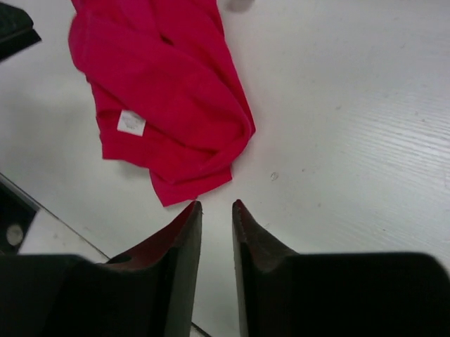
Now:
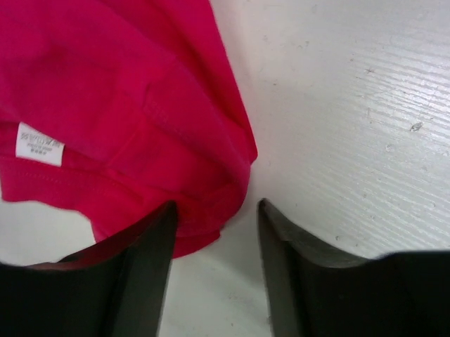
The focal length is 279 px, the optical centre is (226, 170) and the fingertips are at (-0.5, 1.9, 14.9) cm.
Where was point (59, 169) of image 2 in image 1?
[140, 138]
